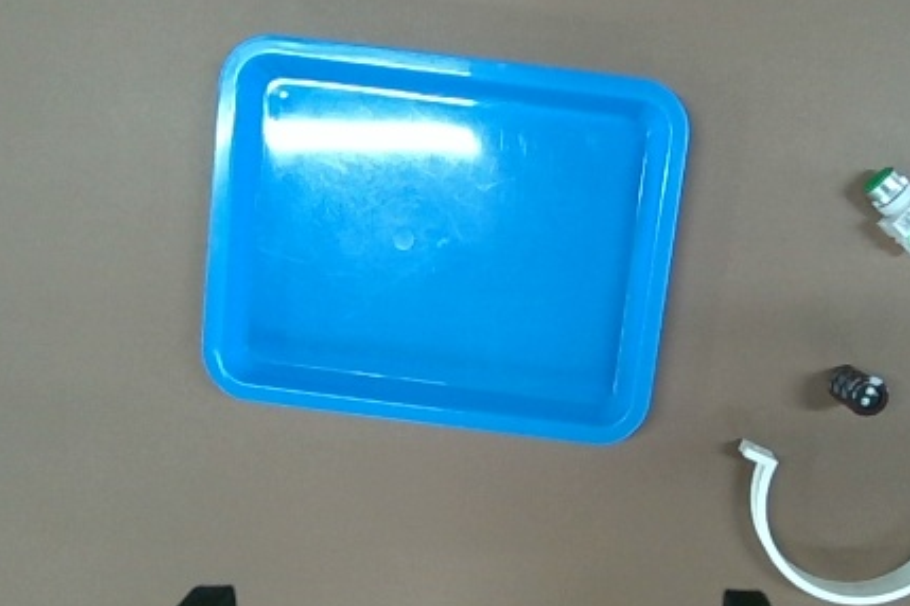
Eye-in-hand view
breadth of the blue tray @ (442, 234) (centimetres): 32.8
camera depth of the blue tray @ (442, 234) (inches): 24.2
